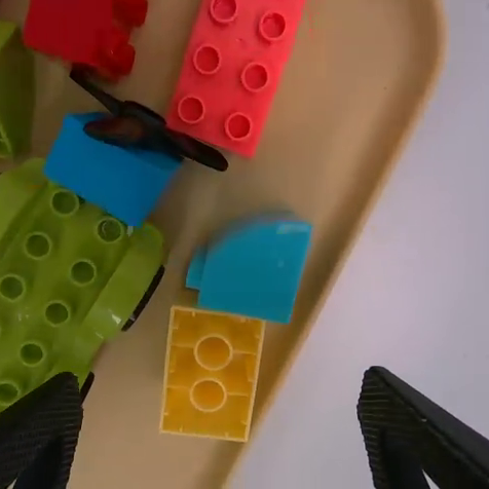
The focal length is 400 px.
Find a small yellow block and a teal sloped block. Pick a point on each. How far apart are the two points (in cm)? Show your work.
Small yellow block: at (212, 374), depth ≈ 14.1 cm
Teal sloped block: at (254, 269), depth ≈ 12.2 cm
Offset across the image ≈ 4.0 cm
Depth offset = 14.1 − 12.2 = 1.9 cm
Distance = √(offset across the image² + depth offset²) = √(4.0² + 1.9²) = 4.4 cm
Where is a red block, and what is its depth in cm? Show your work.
Pixel: (237, 68)
Edge pixels: (187, 45), (279, 78)
Span in the image = √((279 − 187)² + (78 − 45)²) = 98 px
True span ≈ 3.2 cm
Depth = focal length × true span ÷ span in the image = 400 × 3.2 ÷ 98 = 13.1 cm
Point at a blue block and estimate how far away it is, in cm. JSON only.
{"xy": [111, 171], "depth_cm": 11.5}
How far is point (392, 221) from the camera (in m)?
0.153
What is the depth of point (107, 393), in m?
0.166
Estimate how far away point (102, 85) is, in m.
0.142
